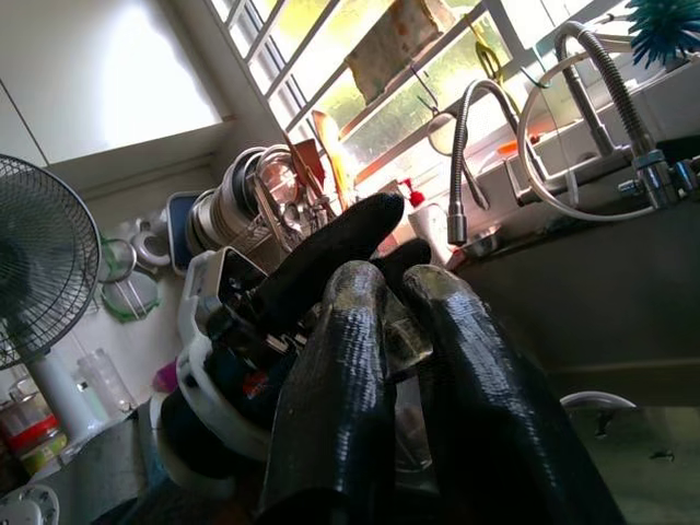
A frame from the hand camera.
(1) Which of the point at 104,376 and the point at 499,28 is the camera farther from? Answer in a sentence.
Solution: The point at 104,376 is deeper.
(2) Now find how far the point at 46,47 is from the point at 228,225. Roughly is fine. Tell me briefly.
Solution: Roughly 566 mm.
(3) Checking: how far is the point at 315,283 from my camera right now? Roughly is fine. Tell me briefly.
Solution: 169 mm from the camera.
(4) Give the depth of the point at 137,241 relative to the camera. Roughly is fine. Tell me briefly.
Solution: Estimated at 1187 mm.
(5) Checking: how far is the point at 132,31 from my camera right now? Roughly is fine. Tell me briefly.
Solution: Around 1085 mm.
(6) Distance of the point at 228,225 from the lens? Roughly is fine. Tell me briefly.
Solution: 1049 mm from the camera.
